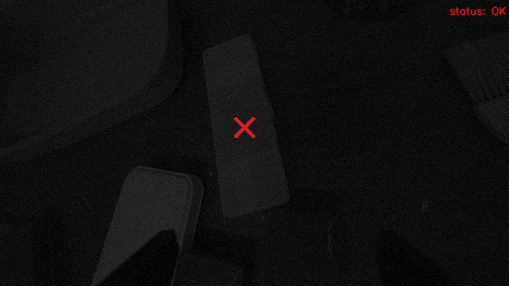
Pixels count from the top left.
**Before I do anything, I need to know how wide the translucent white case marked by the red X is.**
Around 72 millimetres, I'd say.

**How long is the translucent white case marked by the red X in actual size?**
My estimate is 196 millimetres.

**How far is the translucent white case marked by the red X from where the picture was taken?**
246 millimetres or so.

